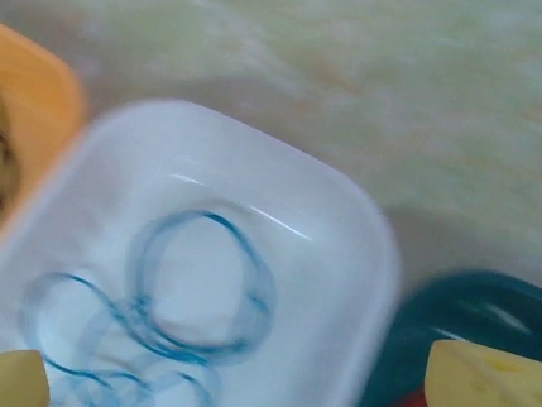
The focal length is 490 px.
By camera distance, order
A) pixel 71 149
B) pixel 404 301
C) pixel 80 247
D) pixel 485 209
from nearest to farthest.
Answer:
pixel 404 301, pixel 71 149, pixel 80 247, pixel 485 209

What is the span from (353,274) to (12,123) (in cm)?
23.1

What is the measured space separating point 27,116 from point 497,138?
1.001 ft

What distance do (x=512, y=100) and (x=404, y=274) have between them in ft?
0.487

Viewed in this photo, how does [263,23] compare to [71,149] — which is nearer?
[71,149]

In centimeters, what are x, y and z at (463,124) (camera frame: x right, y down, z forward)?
(12.5, -5.2, 33.1)

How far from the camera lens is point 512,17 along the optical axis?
36.9 cm

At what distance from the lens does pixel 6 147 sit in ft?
0.970

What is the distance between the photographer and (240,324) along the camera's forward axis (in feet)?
0.882

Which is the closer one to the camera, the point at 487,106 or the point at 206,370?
the point at 206,370

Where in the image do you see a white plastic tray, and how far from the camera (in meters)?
[319,254], 0.274 meters

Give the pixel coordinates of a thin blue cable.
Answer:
(150,319)

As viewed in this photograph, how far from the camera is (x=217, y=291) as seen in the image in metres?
0.275

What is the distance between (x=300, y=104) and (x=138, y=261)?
146 mm

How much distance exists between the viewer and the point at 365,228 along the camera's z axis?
248 mm

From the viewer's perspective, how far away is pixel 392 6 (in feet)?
1.197

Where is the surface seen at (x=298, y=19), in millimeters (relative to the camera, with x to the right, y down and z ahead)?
(20, -134, 354)

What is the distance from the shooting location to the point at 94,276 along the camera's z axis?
27.1 centimetres

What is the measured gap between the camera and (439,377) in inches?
3.72
